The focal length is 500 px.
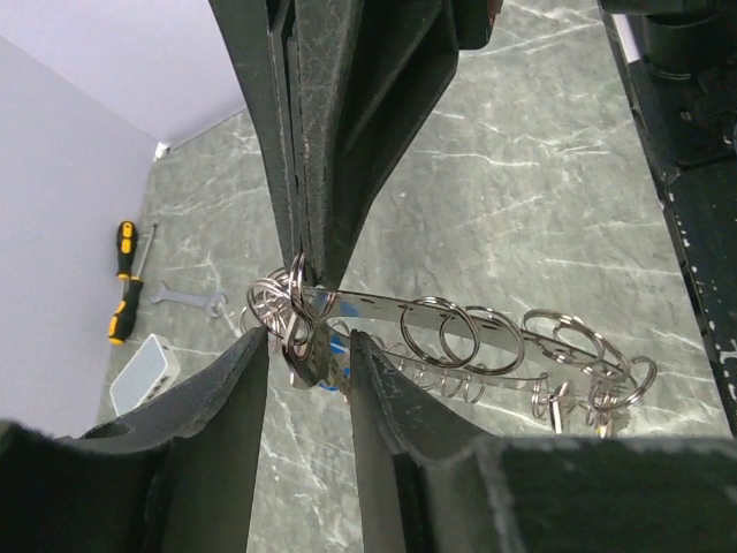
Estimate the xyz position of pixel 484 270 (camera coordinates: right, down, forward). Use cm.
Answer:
(9.9, -0.5, 44.2)

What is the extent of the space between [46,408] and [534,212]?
25.16 inches

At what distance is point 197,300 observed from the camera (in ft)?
2.10

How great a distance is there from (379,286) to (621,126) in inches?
9.77

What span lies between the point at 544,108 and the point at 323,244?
41.1cm

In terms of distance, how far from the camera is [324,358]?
147 mm

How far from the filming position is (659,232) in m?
0.38

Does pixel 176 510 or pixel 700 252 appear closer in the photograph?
pixel 176 510

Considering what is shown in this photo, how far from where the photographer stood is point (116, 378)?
639mm

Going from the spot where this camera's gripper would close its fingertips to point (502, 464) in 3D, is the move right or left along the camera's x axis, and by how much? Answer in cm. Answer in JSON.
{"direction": "right", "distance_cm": 2.7}

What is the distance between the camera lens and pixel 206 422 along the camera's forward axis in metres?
0.08

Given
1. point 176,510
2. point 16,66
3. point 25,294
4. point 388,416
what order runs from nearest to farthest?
point 176,510 → point 388,416 → point 25,294 → point 16,66

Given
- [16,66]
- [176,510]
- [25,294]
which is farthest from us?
[16,66]

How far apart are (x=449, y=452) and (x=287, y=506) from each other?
44.2cm

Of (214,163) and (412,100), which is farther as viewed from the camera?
(214,163)

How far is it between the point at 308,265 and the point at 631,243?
33.2 cm

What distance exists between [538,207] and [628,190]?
6.7 centimetres

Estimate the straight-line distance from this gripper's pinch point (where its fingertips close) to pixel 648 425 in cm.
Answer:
28.8

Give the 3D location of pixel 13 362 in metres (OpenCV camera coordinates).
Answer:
(-0.457, 0.110, 0.599)

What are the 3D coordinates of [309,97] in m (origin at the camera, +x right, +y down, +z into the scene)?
(-0.014, -0.040, 0.111)

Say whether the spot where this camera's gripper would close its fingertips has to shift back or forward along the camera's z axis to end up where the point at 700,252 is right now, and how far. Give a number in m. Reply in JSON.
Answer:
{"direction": "forward", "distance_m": 0.211}

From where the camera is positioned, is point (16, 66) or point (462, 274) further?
point (16, 66)

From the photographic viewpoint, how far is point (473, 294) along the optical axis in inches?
17.26

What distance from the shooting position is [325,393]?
0.48 meters

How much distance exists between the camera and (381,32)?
127mm

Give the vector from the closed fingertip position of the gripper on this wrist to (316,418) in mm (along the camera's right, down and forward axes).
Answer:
(-33, 119, 328)

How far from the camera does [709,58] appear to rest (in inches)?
14.86
